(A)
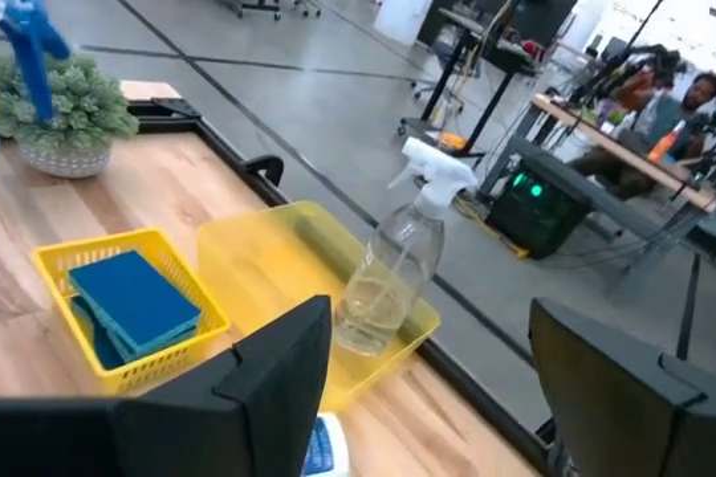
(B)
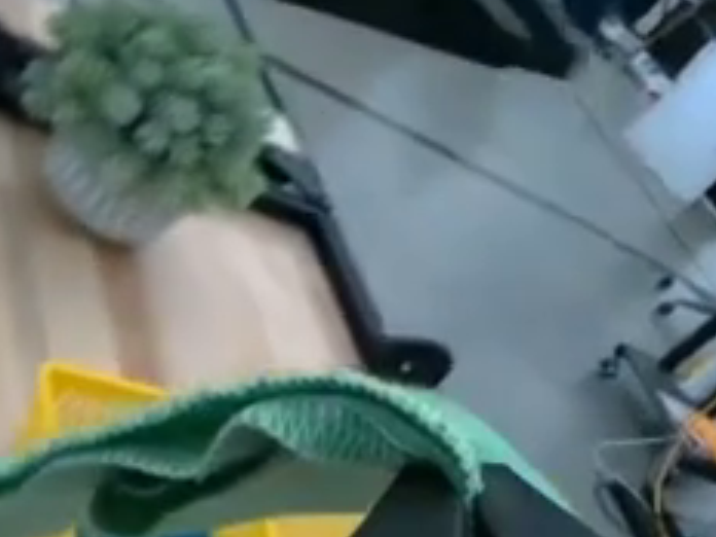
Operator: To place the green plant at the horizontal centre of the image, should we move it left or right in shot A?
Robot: Right
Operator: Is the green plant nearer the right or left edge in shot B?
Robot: Left
